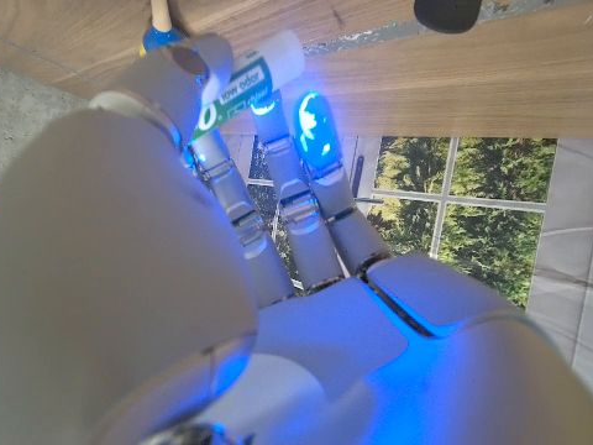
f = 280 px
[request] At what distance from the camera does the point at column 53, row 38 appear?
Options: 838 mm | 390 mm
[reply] 390 mm
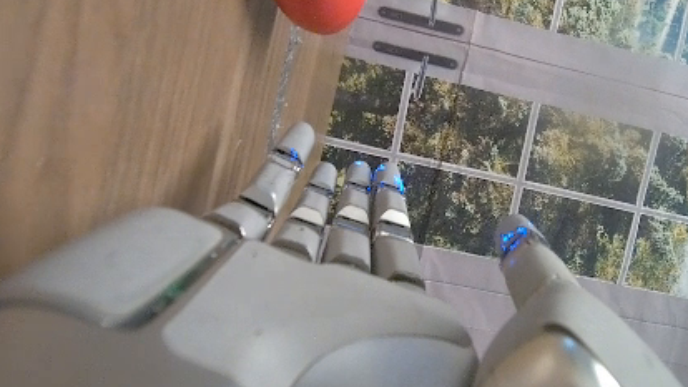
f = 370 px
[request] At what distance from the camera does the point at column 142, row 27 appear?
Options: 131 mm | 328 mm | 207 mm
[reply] 131 mm
